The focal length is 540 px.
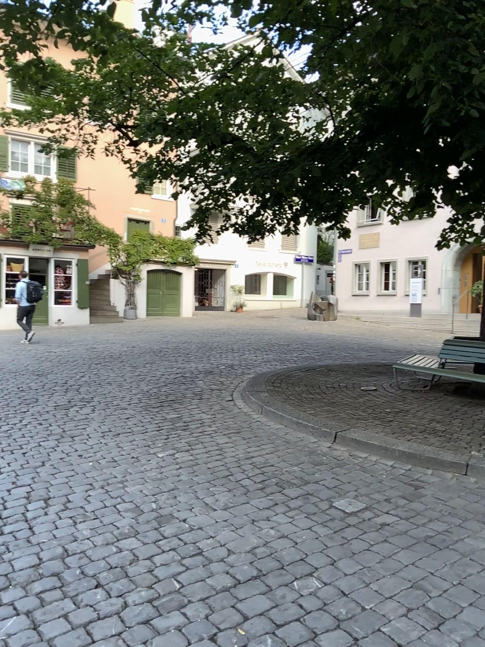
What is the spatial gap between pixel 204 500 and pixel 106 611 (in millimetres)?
1238

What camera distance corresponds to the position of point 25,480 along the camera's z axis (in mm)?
3920

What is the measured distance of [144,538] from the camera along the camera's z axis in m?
3.03

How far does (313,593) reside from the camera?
2.52m

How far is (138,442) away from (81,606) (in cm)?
241

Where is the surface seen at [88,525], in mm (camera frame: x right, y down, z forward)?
(-922, 1213, 3189)

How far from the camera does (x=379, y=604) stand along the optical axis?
245 centimetres

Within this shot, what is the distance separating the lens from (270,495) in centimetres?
368

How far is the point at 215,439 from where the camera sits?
492 centimetres

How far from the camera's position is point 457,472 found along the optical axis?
412 cm

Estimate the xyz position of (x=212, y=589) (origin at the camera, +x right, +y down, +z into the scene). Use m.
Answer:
(-0.15, 1.27, 2.55)

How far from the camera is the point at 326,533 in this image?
3121 millimetres

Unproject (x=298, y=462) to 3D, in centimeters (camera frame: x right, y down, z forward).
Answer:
(44, 114, 434)

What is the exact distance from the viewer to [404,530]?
10.4ft
